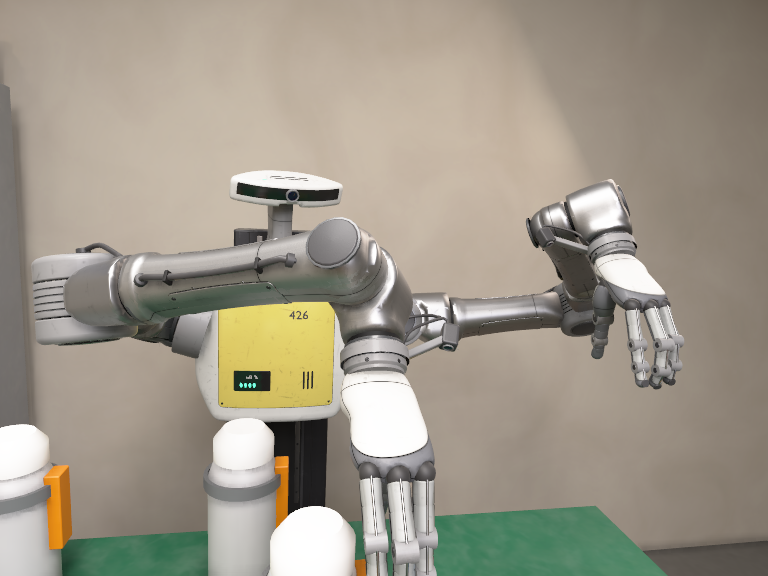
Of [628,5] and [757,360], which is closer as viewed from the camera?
[628,5]

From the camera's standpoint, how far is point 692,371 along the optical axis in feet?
6.394

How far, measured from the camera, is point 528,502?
1908 millimetres

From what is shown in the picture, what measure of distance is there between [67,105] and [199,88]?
14.34 inches

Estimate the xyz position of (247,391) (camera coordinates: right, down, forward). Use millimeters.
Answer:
(-258, 196, 978)

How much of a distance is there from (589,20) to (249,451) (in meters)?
1.718

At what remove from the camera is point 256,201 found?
3.033 feet

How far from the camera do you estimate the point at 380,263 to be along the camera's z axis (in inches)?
18.05

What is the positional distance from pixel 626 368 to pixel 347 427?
40.89 inches

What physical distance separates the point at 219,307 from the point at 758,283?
6.977 ft

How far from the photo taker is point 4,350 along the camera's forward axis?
1.338 meters

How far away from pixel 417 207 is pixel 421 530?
1.357 m

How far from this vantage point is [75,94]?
4.794 feet

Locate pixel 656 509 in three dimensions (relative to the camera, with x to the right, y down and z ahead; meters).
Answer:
(1.059, 0.861, 2.011)

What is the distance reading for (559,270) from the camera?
35.65 inches

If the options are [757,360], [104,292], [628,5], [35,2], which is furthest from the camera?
[757,360]

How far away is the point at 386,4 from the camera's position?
1.570 metres

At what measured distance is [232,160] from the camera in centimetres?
155.9

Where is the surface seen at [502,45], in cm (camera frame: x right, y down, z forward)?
(37.8, -77.3, 164.9)

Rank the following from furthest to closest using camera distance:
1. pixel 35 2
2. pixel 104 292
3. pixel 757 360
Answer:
pixel 757 360, pixel 35 2, pixel 104 292

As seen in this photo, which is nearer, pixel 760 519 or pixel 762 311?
pixel 762 311

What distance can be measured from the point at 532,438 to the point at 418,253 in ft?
2.629

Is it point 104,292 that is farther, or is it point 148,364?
point 148,364
